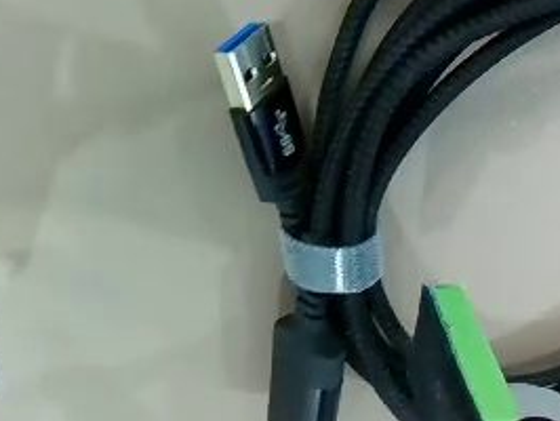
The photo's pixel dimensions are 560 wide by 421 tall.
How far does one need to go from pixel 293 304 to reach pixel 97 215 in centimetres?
5.0

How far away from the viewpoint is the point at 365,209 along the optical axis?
0.483 ft

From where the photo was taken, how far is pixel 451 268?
7.03 inches

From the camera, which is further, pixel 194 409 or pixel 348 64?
pixel 194 409

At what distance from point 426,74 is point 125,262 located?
0.074 meters

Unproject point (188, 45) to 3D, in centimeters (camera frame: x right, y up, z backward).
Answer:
(-1.7, 3.2, -14.2)

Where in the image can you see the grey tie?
[333,266]

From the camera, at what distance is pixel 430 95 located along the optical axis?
14.4cm

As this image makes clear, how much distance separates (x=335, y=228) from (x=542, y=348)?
0.085 meters

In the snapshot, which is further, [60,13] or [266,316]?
[266,316]

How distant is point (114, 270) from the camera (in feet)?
0.532

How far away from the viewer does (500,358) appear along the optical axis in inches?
7.72

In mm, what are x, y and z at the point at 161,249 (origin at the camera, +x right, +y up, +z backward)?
(-25, -9, -162)

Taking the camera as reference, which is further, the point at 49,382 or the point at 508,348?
the point at 508,348

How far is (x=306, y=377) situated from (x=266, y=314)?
0.067 feet

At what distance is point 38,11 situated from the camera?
0.134 metres

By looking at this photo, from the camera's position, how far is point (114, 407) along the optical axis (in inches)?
7.07

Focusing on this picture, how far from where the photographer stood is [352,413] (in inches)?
7.66
